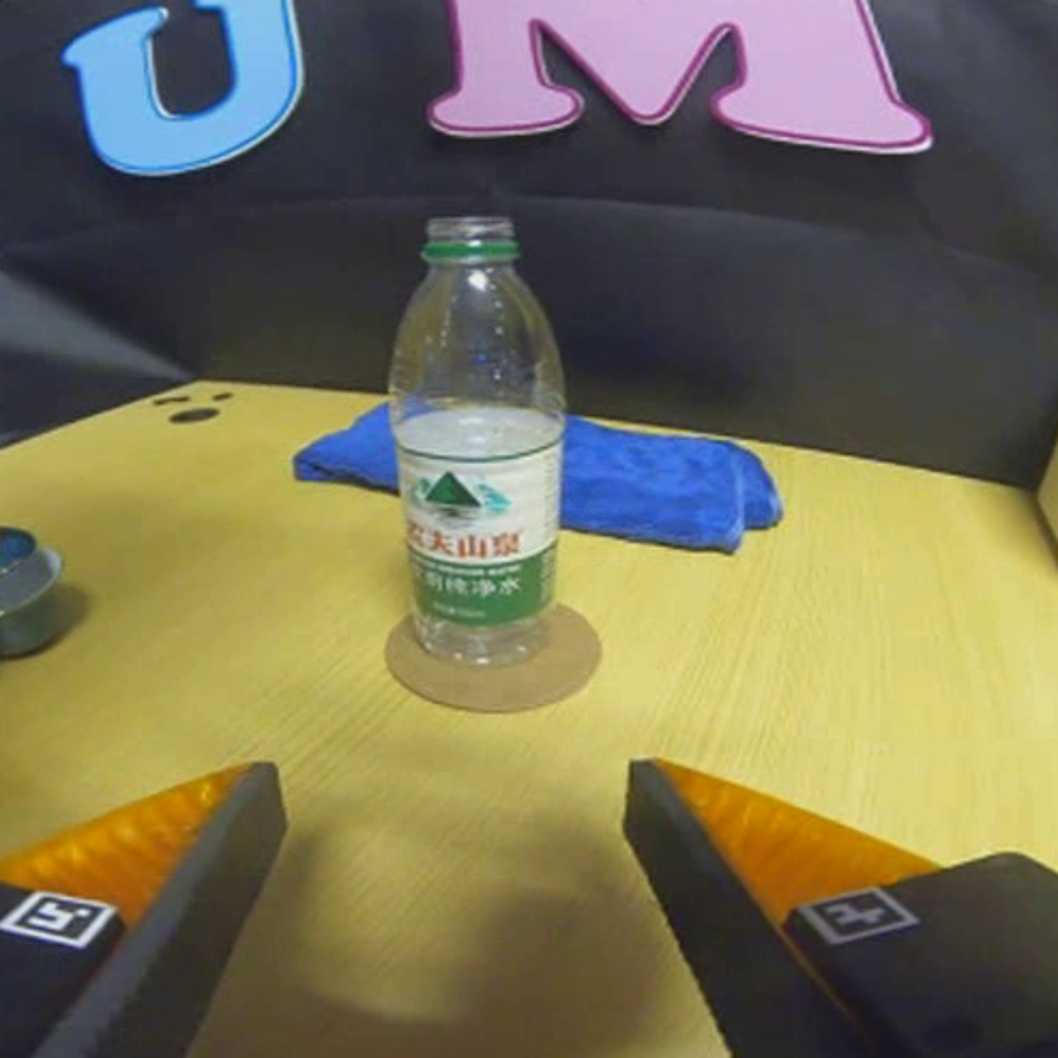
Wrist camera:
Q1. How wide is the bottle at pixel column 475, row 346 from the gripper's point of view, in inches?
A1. Roughly 2.4 in.

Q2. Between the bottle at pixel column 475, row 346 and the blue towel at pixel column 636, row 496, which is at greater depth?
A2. It would be the blue towel.

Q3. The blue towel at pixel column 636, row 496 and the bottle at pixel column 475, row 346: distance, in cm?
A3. Around 20.7 cm.

